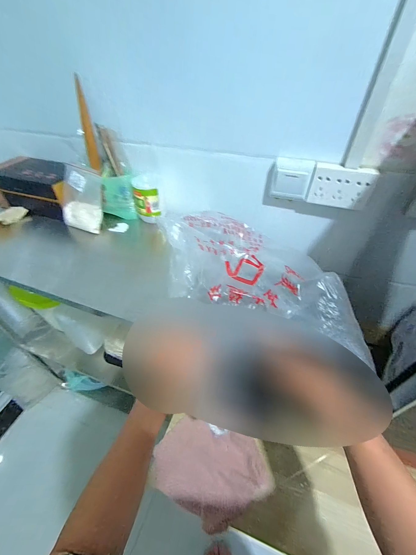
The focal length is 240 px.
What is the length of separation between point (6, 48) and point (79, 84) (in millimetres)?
621

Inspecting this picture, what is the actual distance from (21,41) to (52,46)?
110 millimetres

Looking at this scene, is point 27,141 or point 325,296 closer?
point 325,296

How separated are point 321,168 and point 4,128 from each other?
3.759ft

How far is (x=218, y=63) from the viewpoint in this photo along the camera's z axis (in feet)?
1.968

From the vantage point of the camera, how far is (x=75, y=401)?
1368 mm

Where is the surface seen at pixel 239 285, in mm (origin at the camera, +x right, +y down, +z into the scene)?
(65, 16, 488)

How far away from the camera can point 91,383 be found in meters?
1.243

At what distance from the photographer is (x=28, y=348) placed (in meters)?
1.125

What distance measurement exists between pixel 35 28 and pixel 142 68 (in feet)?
2.382

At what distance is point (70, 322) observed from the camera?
82.6cm

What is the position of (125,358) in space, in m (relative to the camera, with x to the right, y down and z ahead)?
(-0.329, 0.322, 0.953)

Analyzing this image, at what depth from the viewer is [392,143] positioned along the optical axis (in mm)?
475

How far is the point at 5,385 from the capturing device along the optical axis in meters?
1.169

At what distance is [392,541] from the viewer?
0.255 meters

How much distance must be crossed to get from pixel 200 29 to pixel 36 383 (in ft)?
5.214

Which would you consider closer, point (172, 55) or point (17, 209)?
point (172, 55)

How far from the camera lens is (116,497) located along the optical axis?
291 millimetres

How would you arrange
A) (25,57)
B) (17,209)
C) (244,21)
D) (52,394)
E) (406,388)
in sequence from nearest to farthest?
(406,388)
(244,21)
(17,209)
(25,57)
(52,394)

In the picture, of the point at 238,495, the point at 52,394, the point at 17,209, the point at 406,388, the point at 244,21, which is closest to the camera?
the point at 406,388

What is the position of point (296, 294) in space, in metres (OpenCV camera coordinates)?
(0.164, 0.031, 0.440)

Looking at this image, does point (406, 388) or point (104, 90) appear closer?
point (406, 388)
